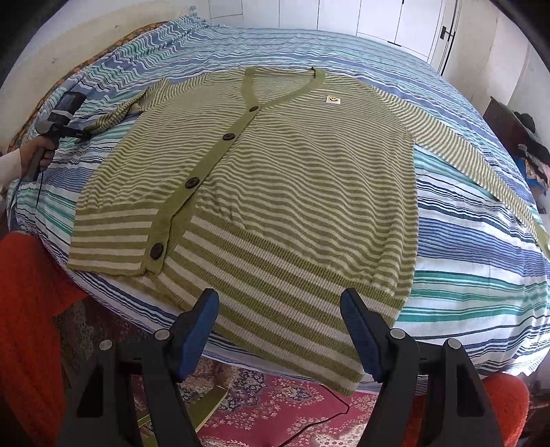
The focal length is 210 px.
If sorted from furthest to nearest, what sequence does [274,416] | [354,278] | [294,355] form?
[274,416] → [354,278] → [294,355]

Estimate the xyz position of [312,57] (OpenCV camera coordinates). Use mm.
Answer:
(107, -543, 469)

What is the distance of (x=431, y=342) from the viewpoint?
11.7cm

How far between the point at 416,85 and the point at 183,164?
0.688 meters

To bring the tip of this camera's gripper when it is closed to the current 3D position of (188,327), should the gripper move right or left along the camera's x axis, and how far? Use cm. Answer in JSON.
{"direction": "left", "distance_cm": 3.8}

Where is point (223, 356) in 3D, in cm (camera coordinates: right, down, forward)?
(-4.2, 9.3, 14.4)

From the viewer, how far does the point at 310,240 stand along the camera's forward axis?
166 millimetres

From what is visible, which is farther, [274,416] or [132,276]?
[274,416]

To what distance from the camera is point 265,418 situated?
1.444 ft

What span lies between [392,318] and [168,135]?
344 mm

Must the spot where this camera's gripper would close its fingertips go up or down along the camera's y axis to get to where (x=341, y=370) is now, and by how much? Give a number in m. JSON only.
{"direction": "down", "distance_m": 0.054}

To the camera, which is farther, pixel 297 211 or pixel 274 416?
pixel 274 416

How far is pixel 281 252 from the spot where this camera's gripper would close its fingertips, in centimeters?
4.0

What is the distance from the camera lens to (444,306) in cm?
13.1

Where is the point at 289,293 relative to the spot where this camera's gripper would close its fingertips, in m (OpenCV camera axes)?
(0.007, 0.003, 0.015)

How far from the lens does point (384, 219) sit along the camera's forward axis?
0.178 metres

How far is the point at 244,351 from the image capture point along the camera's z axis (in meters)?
0.137

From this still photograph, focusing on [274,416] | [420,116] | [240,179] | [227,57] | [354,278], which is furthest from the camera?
[227,57]

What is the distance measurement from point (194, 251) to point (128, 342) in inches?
4.13

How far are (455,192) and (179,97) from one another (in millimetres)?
525

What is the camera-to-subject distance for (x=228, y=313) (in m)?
0.138

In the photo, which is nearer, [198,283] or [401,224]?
[198,283]

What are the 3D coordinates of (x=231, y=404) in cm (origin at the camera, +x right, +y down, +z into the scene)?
(-13.3, 48.4, 46.0)

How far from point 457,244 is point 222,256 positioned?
234 millimetres

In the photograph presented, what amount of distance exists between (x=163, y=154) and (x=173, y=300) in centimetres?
19.0

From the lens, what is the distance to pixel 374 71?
0.444 metres

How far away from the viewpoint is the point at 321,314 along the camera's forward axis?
5.32 inches
